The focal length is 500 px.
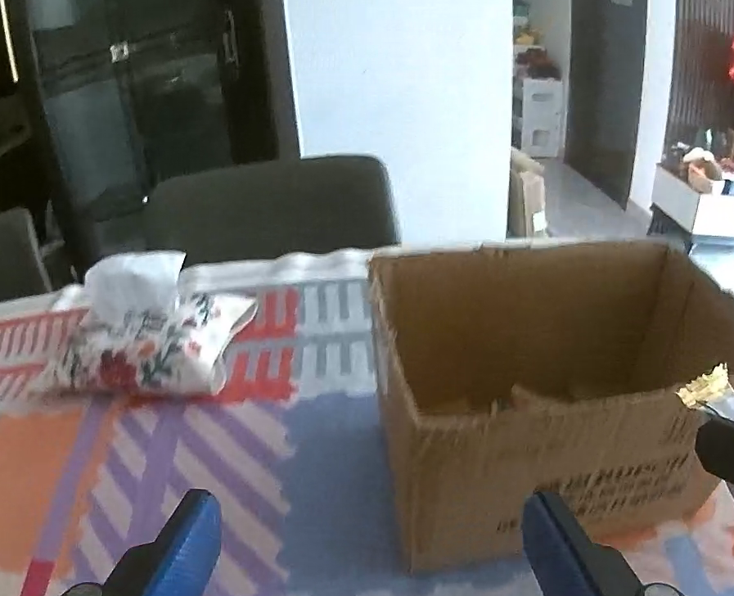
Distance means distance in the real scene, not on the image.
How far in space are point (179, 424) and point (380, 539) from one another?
0.697 ft

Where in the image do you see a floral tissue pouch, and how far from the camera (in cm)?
(150, 350), 42.8 cm

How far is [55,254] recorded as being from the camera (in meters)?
1.99

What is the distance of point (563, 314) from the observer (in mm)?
356

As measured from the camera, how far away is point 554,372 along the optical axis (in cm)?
38.8

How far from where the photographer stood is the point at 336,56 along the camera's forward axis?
1.23 m

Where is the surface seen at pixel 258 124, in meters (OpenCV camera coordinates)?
(-0.311, -0.511, 1.389)

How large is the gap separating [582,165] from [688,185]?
137.6 centimetres

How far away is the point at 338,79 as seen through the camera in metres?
1.26

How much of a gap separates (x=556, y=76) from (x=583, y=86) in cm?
28.2

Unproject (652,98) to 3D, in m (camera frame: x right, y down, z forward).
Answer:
(1.447, -1.078, 2.156)

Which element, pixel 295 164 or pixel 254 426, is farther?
pixel 295 164

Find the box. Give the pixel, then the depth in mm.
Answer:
(542, 465), 224 mm

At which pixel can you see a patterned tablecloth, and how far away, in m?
[182, 465], 0.377 m

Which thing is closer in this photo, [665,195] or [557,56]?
[665,195]

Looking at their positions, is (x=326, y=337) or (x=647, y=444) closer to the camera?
(x=647, y=444)

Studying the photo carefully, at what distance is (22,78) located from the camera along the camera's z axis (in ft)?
3.98

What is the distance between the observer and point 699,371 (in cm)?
30.7

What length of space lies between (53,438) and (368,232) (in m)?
0.48

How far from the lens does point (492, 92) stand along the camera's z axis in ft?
4.29
